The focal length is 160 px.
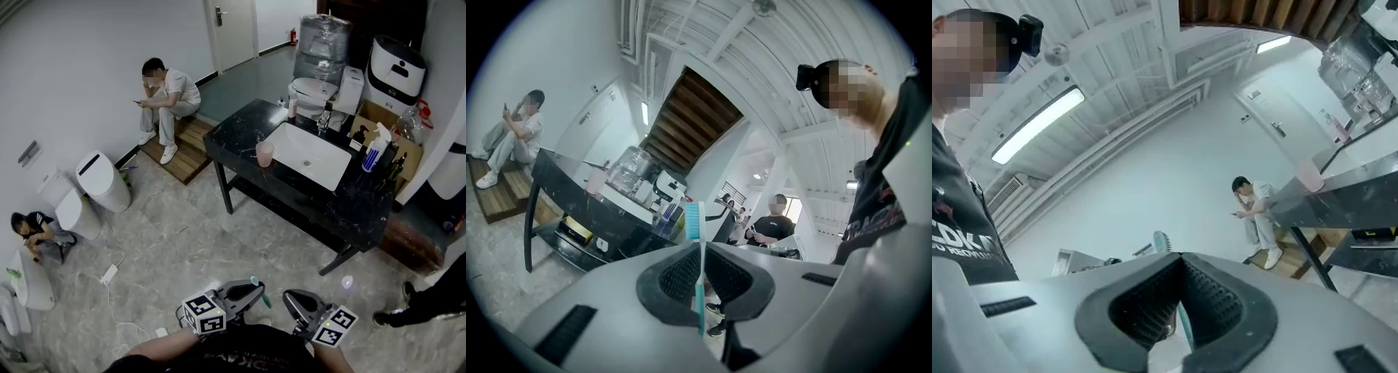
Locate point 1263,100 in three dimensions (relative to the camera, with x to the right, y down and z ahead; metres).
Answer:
(1.759, -1.542, 2.409)

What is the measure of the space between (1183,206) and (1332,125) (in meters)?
1.911

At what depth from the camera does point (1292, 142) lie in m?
2.154

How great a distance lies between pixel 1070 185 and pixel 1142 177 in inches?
46.06

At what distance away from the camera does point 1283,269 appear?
3.979 feet

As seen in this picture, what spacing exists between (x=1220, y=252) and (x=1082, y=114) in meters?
2.573

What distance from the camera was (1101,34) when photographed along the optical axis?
3.564 feet

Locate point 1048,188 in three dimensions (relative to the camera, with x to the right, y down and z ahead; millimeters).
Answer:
(-1745, 62, 2227)

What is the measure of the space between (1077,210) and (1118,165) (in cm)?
97.2

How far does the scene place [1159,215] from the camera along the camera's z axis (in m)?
2.285

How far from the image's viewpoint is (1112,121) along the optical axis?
7.615ft

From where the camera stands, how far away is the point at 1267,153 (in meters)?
2.209

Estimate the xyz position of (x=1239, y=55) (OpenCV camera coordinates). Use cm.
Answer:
(119.7, -213.0, 202.2)

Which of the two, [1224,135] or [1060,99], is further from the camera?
[1224,135]

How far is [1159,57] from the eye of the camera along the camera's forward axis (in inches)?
68.55

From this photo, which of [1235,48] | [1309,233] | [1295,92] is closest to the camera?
[1309,233]

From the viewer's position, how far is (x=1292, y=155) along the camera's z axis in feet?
6.940

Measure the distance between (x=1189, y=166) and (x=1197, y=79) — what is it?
1.374 meters

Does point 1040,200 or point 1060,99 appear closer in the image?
point 1060,99

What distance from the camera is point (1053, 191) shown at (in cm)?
227.1

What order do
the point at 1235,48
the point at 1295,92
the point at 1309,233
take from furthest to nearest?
1. the point at 1295,92
2. the point at 1235,48
3. the point at 1309,233

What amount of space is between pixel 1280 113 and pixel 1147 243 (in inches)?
120.40
